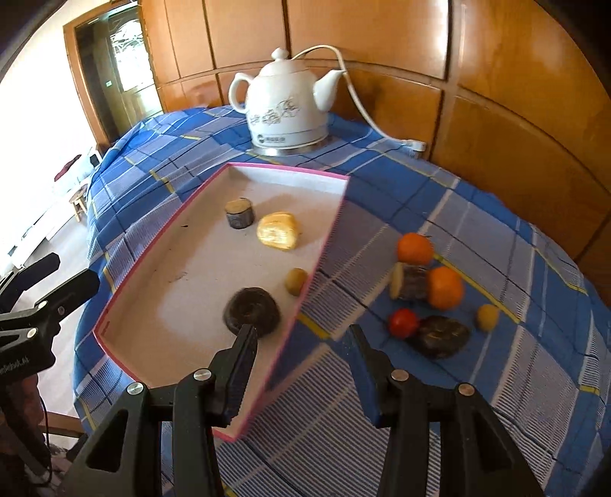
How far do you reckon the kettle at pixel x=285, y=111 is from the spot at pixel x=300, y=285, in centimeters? 29.3 centimeters
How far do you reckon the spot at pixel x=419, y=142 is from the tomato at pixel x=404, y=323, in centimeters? 36.6 centimeters
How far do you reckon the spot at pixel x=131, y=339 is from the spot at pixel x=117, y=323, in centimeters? 2.7 centimeters
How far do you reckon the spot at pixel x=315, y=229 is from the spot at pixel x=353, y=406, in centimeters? 18.9 centimeters
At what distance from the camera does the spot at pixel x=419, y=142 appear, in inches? 14.2 inches
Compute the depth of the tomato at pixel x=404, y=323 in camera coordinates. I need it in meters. 0.181 meters
